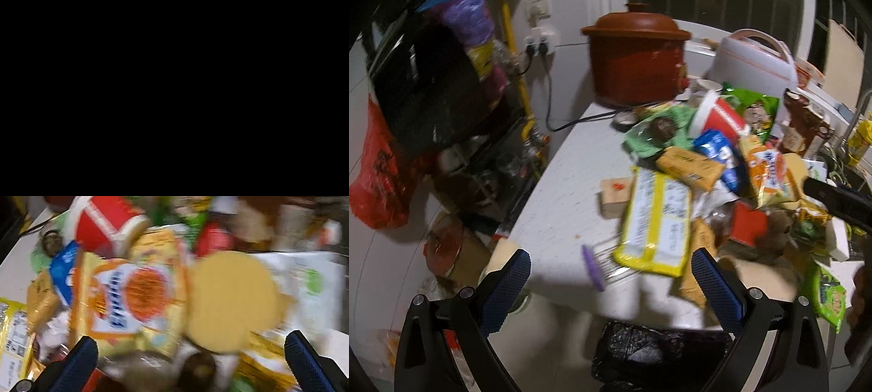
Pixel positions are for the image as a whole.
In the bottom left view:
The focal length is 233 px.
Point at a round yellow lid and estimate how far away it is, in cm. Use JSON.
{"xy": [235, 301], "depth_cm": 19.0}
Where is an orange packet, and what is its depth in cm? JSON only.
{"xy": [133, 297], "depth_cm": 16.8}
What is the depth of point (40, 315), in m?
0.175
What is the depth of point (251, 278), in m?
0.190
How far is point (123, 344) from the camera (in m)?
0.164
